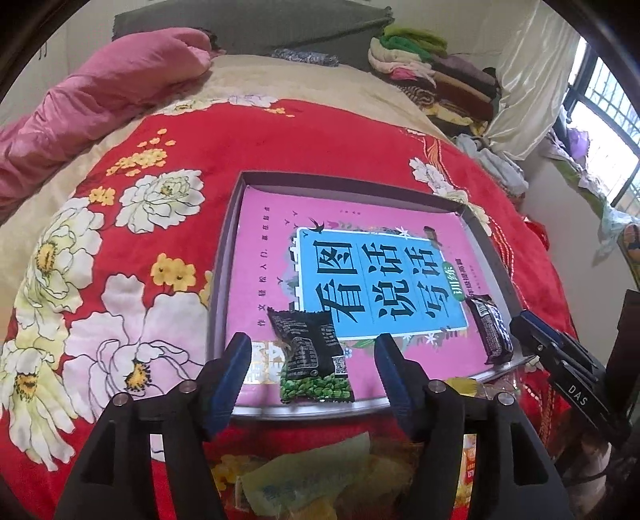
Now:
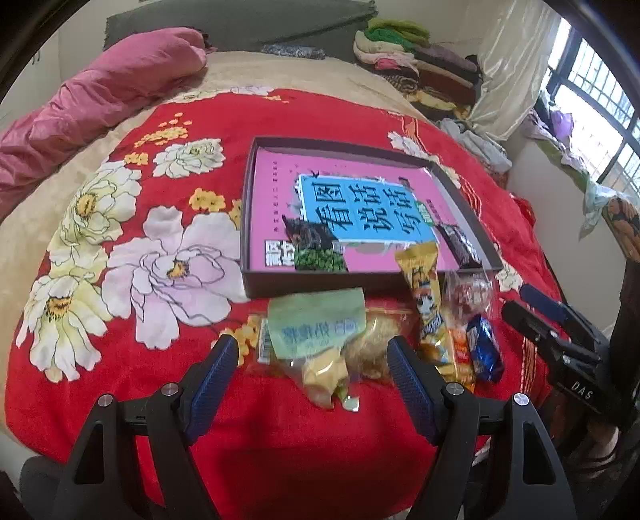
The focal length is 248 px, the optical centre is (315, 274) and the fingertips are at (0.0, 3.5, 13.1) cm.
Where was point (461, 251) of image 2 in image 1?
[493, 339]
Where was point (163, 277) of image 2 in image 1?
[121, 386]
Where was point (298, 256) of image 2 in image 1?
[286, 385]
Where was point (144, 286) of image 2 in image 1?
[101, 395]
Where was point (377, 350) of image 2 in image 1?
[376, 493]
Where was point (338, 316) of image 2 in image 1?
[333, 466]
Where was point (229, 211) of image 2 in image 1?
[200, 289]
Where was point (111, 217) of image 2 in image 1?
[68, 281]
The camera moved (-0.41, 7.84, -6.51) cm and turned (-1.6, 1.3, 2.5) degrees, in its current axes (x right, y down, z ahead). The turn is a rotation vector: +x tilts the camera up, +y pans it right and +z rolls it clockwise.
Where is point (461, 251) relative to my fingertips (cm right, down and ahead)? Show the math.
Same point in image 1: (493, 339)
Lens distortion: too large to triangulate
Depth: about 26.0 cm
Right of the camera: about 17.6 cm
Down from the camera: about -2.7 cm
From the fingertips = (right, down, depth) - fingertips = (17.6, -2.7, 26.0) - (0.0, 3.5, 13.1) = (17.6, -6.2, 12.9) cm
Between the fingers? no
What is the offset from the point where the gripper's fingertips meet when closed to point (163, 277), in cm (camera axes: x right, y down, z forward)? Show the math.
Same point in image 1: (121, 386)
Lens distortion: too large to triangulate
Depth: about 18.2 cm
Right of the camera: about -12.9 cm
Down from the camera: about 0.3 cm
From the fingertips = (right, down, depth) - fingertips = (-12.9, 0.3, 18.2) - (0.0, 3.5, 13.1) = (-12.9, -3.2, 5.1) cm
Between the fingers? no
